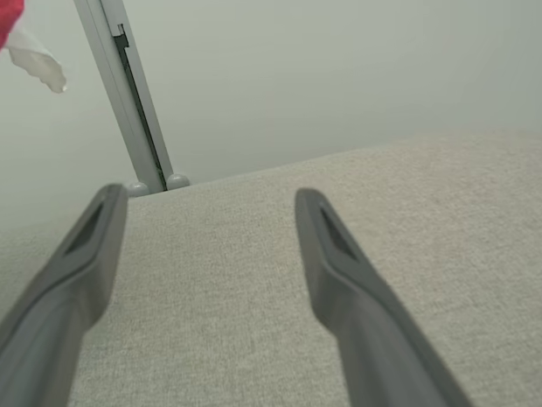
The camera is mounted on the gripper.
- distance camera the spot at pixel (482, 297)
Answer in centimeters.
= 25.1
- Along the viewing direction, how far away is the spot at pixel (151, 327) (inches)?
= 10.1
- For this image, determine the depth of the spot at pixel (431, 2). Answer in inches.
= 24.5
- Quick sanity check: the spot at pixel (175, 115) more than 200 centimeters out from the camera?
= no
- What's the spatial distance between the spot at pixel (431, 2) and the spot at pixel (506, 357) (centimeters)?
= 55.4
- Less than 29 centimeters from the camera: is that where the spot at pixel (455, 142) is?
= no
